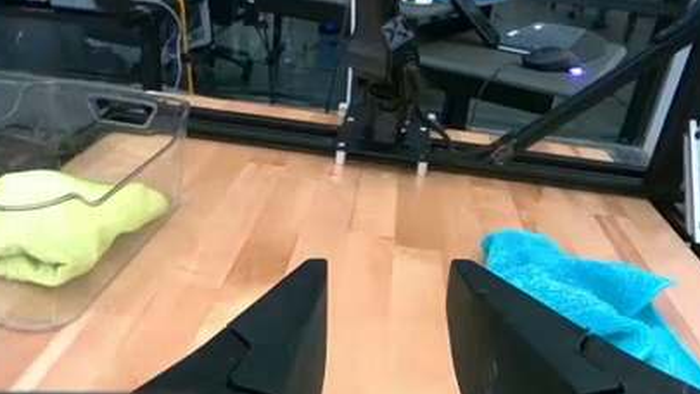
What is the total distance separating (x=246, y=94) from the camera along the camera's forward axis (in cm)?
344.9

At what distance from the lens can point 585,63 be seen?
3.605ft

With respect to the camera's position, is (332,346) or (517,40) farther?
(517,40)

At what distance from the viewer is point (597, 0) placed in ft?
11.35

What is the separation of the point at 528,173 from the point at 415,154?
0.491 feet

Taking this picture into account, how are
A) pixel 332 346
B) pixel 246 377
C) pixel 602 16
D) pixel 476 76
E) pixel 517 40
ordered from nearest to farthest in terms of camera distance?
pixel 246 377, pixel 332 346, pixel 476 76, pixel 517 40, pixel 602 16

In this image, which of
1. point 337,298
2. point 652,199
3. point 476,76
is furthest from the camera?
point 476,76

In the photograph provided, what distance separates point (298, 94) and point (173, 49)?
4.003 ft

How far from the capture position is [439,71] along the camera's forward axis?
1.04 m

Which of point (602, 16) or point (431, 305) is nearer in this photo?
point (431, 305)

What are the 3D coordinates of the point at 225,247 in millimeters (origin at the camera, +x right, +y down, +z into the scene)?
(-116, 48, 521)

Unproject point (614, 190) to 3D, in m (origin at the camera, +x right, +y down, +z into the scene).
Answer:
(0.347, -0.008, 0.738)

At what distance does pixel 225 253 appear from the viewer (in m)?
0.52

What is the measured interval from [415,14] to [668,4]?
3.06m

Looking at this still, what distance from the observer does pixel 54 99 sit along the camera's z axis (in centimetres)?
60.1

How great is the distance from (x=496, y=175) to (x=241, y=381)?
28.05 inches

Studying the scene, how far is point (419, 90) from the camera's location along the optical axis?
27.98 inches

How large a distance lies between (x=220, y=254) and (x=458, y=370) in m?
0.44

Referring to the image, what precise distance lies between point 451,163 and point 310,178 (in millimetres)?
193

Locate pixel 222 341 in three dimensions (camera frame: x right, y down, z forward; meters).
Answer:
(-0.016, 0.018, 0.071)

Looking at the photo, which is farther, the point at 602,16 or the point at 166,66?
the point at 602,16

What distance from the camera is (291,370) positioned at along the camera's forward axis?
6.4 cm

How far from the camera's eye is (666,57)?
2.158ft
